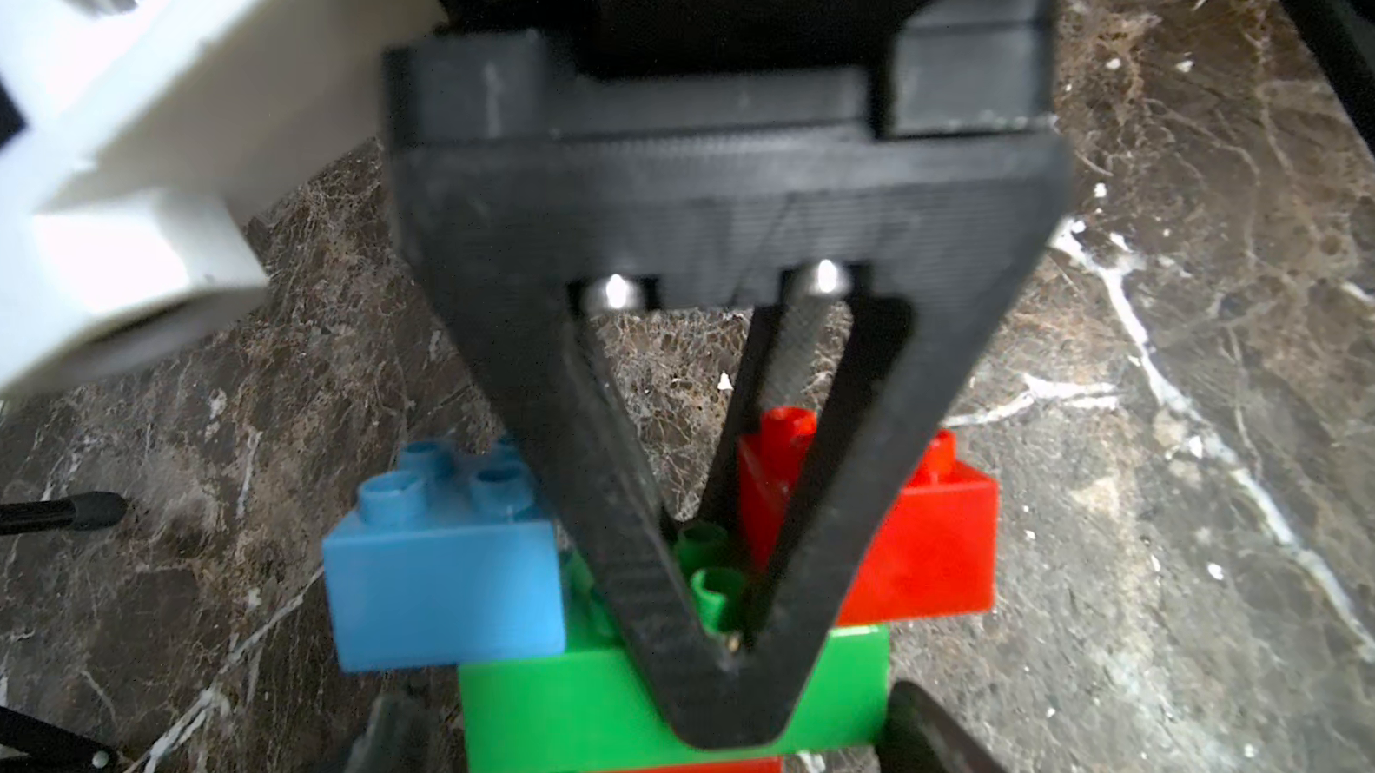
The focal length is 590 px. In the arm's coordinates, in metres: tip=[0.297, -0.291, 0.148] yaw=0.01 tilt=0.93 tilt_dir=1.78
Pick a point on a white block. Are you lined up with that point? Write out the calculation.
White block: pixel (95, 171)
Going straight down, the gripper lands at: (643, 707)
Offset right in the image: about -0.048 m
Offset up in the image: about 0.055 m
Image right, in the arm's axes = (cos(yaw), sin(yaw)) = (cos(0.01), sin(0.01)) = (1.000, 0.010)
Image up, in the arm's axes = (-sin(yaw), cos(yaw)) = (-0.010, 1.000)
Move = offset right * image right + offset up * image up = -0.048 * (1.000, 0.010) + 0.055 * (-0.010, 1.000) = (-0.049, 0.055) m
New position = tip + move = (0.297, -0.291) + (-0.049, 0.055) = (0.248, -0.236) m
Length of the move = sqrt((-0.049)^2 + 0.055^2) = 0.074 m
Lined up (within 0.02 m)? 0.074 >= 0.02, so no
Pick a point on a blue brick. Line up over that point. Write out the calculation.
Blue brick: pixel (446, 595)
Going straight down, the gripper lands at: (643, 707)
Offset right in the image: about -0.020 m
Offset up in the image: about 0.014 m
Image right, in the arm's axes = (cos(yaw), sin(yaw)) = (cos(0.01), sin(0.01)) = (1.000, 0.010)
Image up, in the arm's axes = (-sin(yaw), cos(yaw)) = (-0.010, 1.000)
Move = offset right * image right + offset up * image up = -0.020 * (1.000, 0.010) + 0.014 * (-0.010, 1.000) = (-0.020, 0.014) m
New position = tip + move = (0.297, -0.291) + (-0.020, 0.014) = (0.277, -0.277) m
Length of the move = sqrt((-0.020)^2 + 0.014^2) = 0.024 m
Lined up before the move (within 0.02 m)? 0.024 >= 0.02, so no
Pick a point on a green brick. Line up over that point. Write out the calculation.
Green brick: pixel (563, 720)
Going straight down, the gripper lands at: (643, 707)
Offset right in the image: about -0.008 m
Offset up in the image: about -0.001 m
Image right, in the arm's axes = (cos(yaw), sin(yaw)) = (cos(0.01), sin(0.01)) = (1.000, 0.010)
Image up, in the arm's axes = (-sin(yaw), cos(yaw)) = (-0.010, 1.000)
Move = offset right * image right + offset up * image up = -0.008 * (1.000, 0.010) + (-0.001) * (-0.010, 1.000) = (-0.008, -0.001) m
New position = tip + move = (0.297, -0.291) + (-0.008, -0.001) = (0.289, -0.292) m
Length of the move = sqrt((-0.008)^2 + (-0.001)^2) = 0.008 m
Lined up before the move (within 0.02 m)? 0.008 < 0.02, so yes
